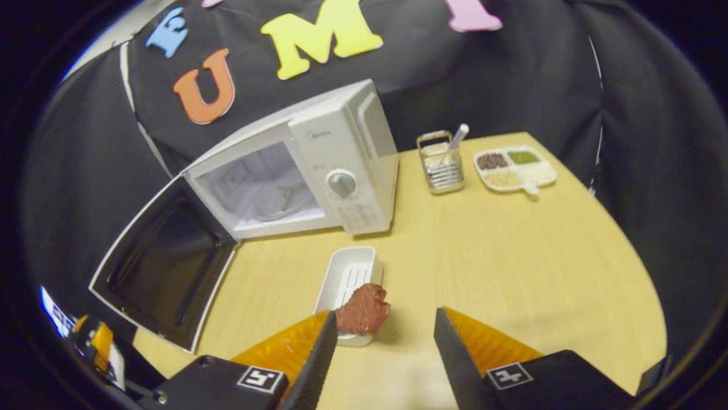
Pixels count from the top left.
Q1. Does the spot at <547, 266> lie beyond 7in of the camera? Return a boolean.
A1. true

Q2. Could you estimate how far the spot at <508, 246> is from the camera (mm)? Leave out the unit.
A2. 318

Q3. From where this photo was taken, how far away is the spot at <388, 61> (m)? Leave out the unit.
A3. 0.617

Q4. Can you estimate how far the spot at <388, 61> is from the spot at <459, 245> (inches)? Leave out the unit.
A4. 25.0

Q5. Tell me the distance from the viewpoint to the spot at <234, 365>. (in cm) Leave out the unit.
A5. 6.4

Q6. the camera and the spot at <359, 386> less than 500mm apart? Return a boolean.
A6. true

